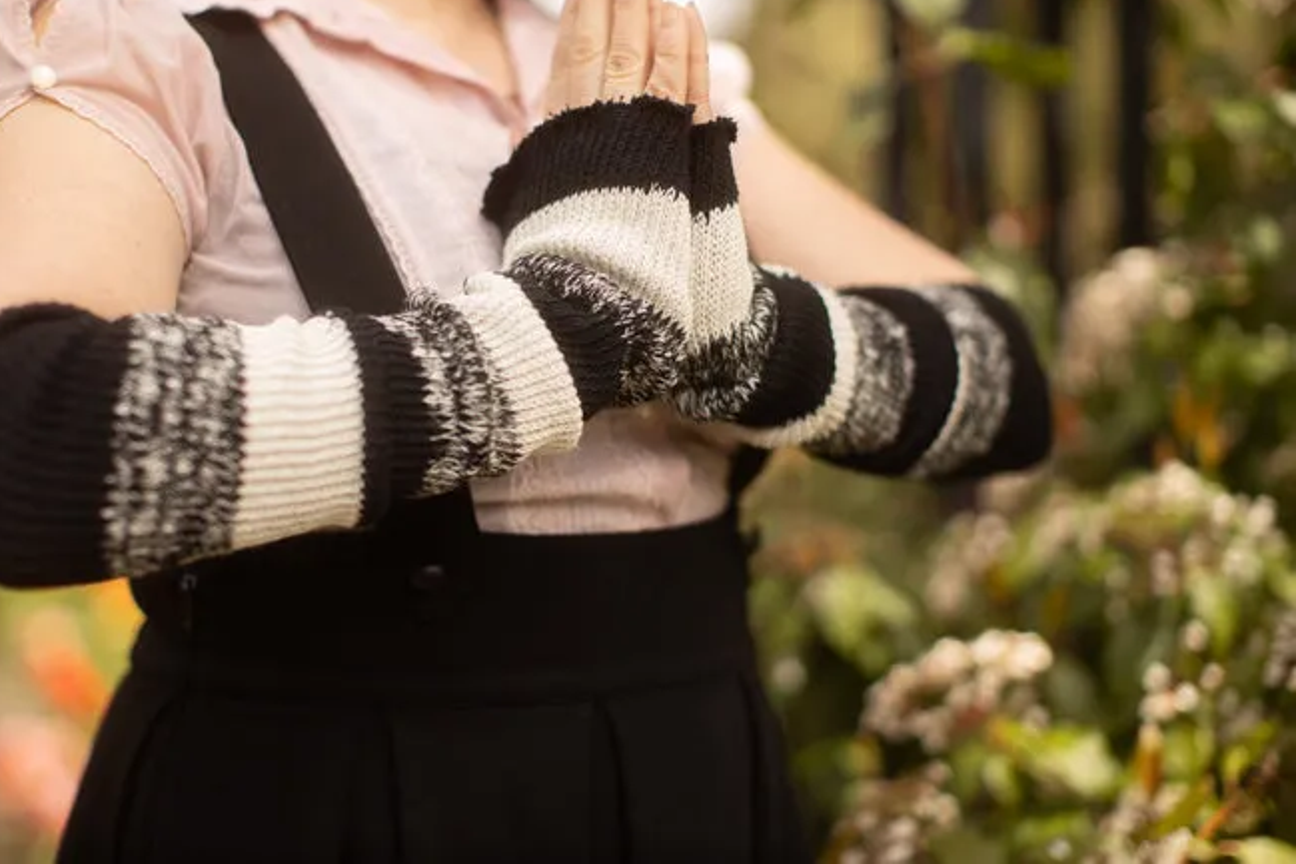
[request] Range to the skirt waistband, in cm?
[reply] 107.6 centimeters.
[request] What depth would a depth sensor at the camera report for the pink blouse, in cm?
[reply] 109.5 centimeters.
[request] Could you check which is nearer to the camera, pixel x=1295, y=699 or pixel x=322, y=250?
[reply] Pixel x=322, y=250.
